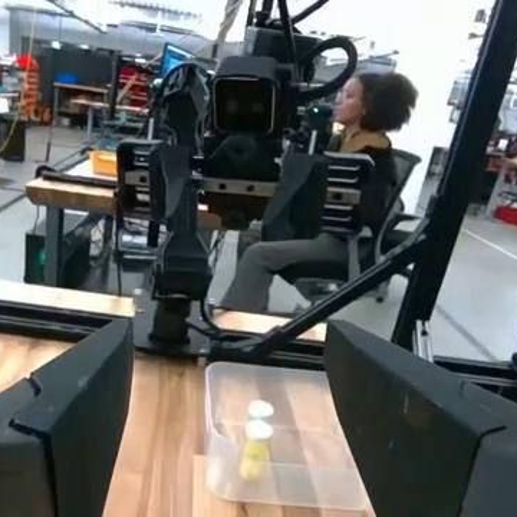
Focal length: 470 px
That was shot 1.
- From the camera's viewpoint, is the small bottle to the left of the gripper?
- no
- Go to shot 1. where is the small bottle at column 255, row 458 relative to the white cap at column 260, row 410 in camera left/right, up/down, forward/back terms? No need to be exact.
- left by 11 mm, down by 37 mm and back by 37 mm
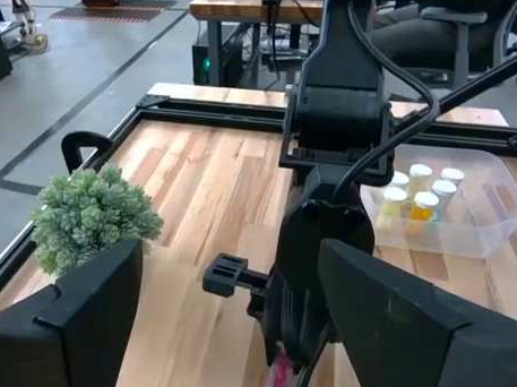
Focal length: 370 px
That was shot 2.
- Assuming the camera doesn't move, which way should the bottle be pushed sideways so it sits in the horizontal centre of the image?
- left
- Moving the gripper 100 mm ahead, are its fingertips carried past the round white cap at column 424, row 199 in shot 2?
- no
